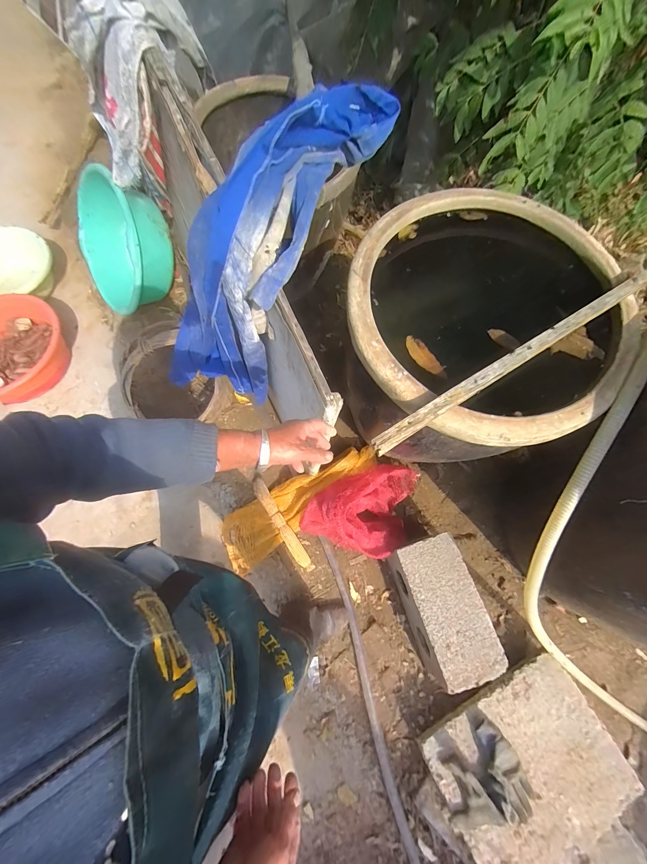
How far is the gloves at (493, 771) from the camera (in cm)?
82.2
